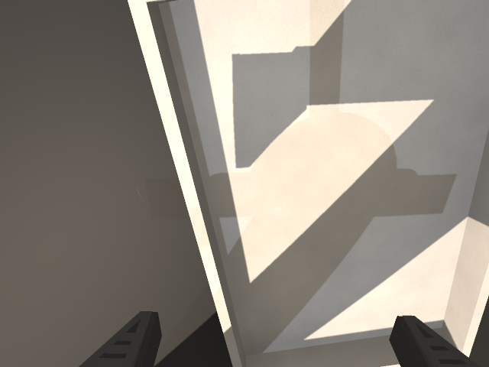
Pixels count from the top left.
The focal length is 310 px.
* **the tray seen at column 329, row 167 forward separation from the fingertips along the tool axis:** 8.0 centimeters.
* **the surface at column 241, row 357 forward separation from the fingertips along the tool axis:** 5.9 centimeters.
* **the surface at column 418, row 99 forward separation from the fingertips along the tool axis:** 8.2 centimeters.
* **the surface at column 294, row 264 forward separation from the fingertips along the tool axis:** 8.0 centimeters.
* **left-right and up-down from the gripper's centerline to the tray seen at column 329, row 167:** 3.6 centimeters to the right, 3.8 centimeters up.
